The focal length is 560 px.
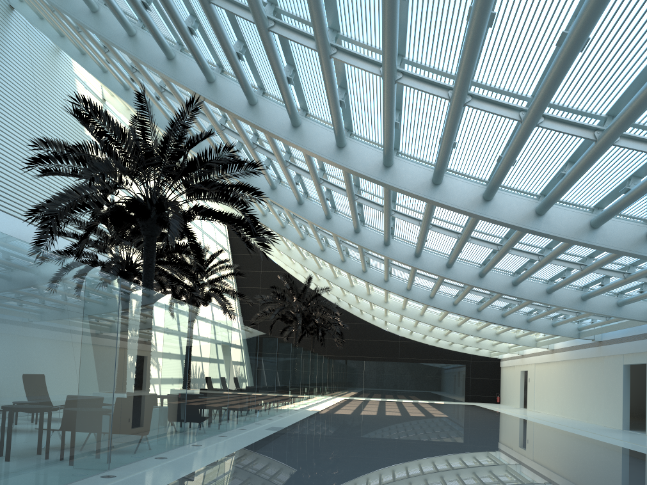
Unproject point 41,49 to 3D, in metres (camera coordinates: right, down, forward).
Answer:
(-9.92, -6.66, 21.25)

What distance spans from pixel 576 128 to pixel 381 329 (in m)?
34.0

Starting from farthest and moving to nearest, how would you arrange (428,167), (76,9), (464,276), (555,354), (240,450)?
(555,354) → (464,276) → (76,9) → (428,167) → (240,450)

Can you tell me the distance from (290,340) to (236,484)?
1358 inches

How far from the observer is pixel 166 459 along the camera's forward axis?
826cm

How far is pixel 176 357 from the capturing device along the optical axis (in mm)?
9699

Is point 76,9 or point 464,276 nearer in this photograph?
point 76,9

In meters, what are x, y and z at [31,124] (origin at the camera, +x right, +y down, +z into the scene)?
(-9.47, -3.74, 19.13)

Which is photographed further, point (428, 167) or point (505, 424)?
point (505, 424)

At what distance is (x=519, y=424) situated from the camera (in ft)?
64.2

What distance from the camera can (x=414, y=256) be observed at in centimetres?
1641

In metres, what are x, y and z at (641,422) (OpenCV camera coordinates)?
(13.76, 7.69, 23.12)

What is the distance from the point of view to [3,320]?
17.6 ft

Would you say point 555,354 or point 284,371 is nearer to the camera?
point 284,371

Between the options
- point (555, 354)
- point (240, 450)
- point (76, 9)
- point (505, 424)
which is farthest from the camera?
point (555, 354)

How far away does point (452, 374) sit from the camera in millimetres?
37930

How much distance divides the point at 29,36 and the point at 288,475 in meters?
19.0

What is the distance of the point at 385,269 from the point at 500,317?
17.3 feet

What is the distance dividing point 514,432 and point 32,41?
20.6 m

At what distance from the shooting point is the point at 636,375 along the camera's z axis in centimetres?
2718

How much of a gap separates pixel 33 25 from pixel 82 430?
17.3m

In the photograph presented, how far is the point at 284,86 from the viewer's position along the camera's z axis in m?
9.69

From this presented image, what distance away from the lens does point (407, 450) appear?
10872 millimetres
